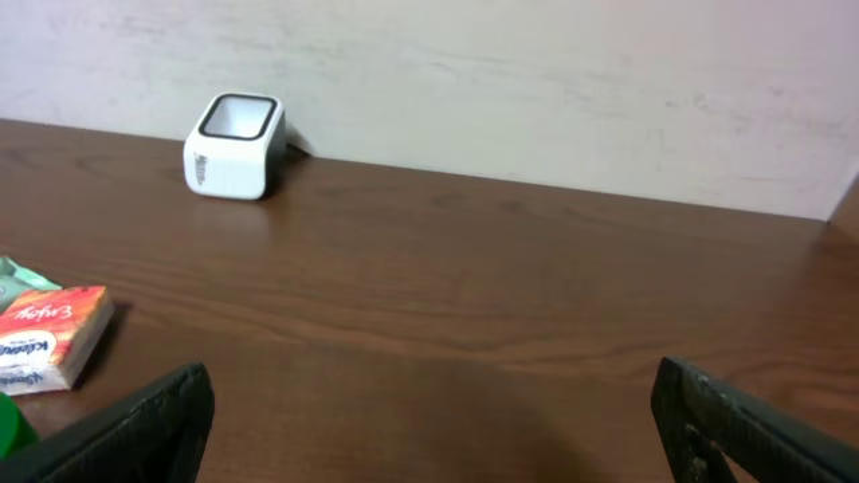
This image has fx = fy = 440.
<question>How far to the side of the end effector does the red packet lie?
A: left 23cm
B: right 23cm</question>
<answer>A</answer>
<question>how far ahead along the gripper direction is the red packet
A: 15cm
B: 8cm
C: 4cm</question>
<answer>A</answer>
